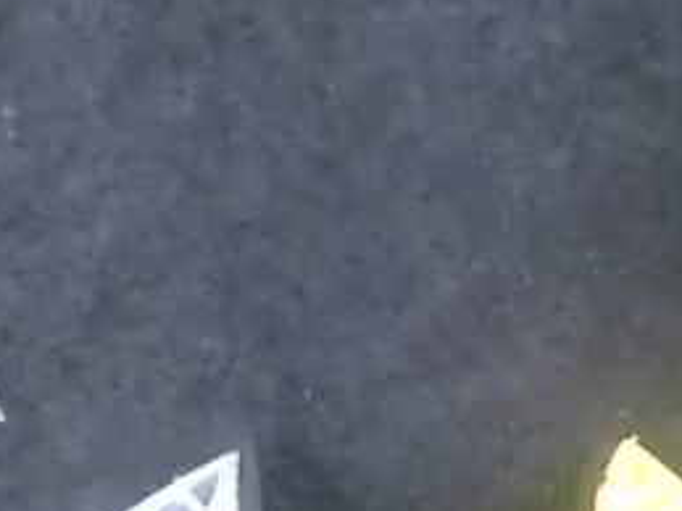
Question: Checking: how far is the black table cloth at [359, 22] from my camera right now?
Answer: approximately 0.115 m

Question: Estimate the camera's range to the point at [269, 98].
Answer: approximately 0.115 m

Question: What's the camera's distance to the point at [491, 241]?
Answer: approximately 0.120 m

Question: How far away from the viewer does the point at [325, 414] sit?
Answer: approximately 0.120 m

Question: If I'm looking through this camera, how far away is the point at [393, 262]?
Answer: approximately 0.119 m

Question: If I'm looking through this camera, how far away is the point at [433, 151]?
Answer: approximately 0.118 m

